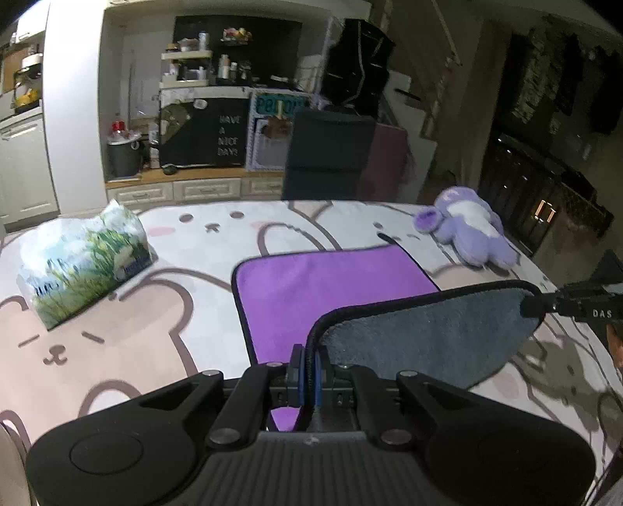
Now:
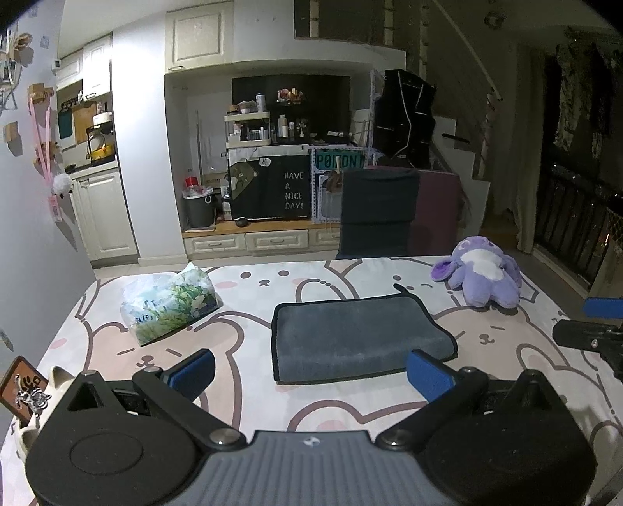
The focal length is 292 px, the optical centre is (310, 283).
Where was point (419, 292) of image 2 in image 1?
[408, 244]
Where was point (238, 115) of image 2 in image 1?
[177, 53]
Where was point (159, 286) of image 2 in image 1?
[68, 235]
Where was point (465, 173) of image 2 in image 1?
[412, 131]
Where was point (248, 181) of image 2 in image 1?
[180, 125]
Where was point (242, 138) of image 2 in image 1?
[178, 78]
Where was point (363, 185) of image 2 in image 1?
[316, 127]
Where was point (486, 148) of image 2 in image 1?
[438, 108]
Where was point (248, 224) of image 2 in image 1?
[176, 171]
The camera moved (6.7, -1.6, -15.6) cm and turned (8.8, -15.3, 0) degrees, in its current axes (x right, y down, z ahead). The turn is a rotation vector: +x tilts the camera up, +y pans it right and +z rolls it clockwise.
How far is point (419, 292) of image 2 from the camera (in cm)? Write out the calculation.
Same point in image 1: (408, 244)
Lens distortion: too large to triangulate
Depth by eye: about 59.5 cm
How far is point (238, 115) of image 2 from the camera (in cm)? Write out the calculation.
Same point in image 1: (177, 53)
Lens distortion: too large to triangulate
Depth by eye: about 174.3 cm
